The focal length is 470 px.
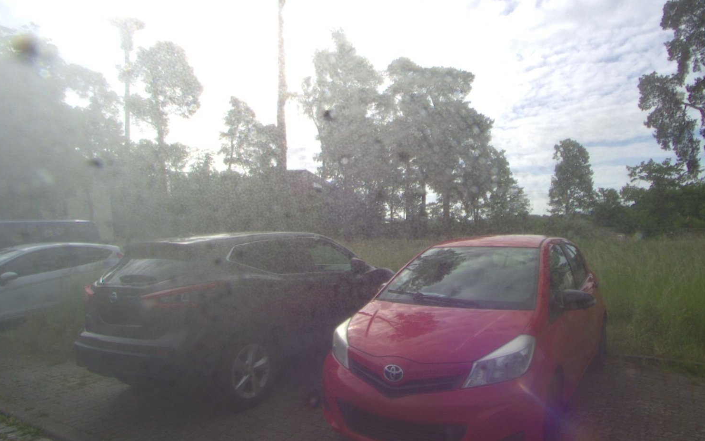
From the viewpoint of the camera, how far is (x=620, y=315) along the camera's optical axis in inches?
256

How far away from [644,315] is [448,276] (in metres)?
3.01

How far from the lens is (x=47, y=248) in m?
9.17

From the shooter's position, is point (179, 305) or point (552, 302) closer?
point (552, 302)

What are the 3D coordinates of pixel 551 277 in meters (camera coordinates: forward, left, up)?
(3.59, -1.58, -0.43)

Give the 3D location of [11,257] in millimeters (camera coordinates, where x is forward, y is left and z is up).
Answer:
(8654, 5996, -641)

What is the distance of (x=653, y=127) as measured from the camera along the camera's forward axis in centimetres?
3931

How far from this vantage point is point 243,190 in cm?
7354

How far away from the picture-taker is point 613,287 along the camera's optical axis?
22.5ft

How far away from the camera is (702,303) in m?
5.53

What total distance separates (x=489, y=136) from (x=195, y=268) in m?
45.8

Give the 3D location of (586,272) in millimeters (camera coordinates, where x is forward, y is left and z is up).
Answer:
(4828, -2501, -531)

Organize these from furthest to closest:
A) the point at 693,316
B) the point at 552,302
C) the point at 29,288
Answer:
the point at 29,288, the point at 693,316, the point at 552,302

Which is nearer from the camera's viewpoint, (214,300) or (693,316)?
(214,300)

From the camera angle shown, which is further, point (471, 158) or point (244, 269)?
point (471, 158)

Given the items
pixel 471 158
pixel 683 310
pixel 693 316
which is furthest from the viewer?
pixel 471 158

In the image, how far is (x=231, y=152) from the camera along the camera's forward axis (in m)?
71.6

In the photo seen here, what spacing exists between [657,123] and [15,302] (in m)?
45.7

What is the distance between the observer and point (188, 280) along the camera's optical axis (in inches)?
157

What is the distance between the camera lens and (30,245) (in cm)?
920

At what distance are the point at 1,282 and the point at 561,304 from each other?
355 inches

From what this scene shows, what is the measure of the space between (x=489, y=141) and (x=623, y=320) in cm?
4371

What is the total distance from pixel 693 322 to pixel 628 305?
1114mm
